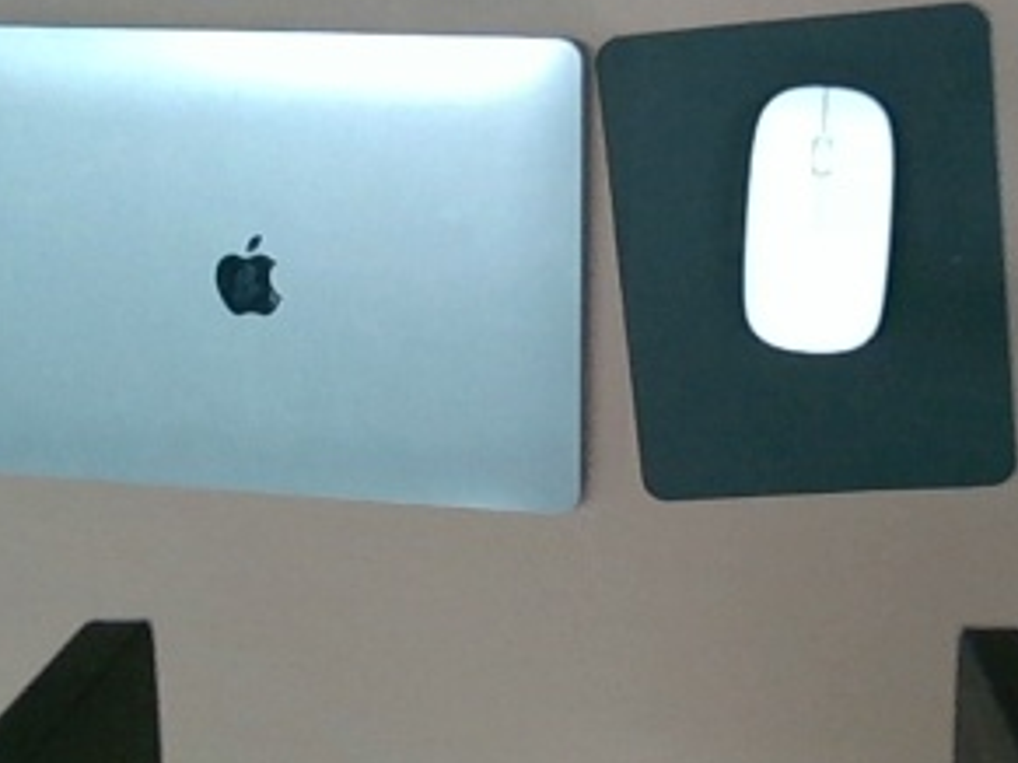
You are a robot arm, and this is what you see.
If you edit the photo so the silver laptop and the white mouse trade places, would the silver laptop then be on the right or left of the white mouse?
right
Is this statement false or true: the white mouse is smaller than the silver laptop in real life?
true
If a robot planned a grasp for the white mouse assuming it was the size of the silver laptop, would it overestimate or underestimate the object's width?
overestimate
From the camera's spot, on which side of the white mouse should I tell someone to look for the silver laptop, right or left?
left
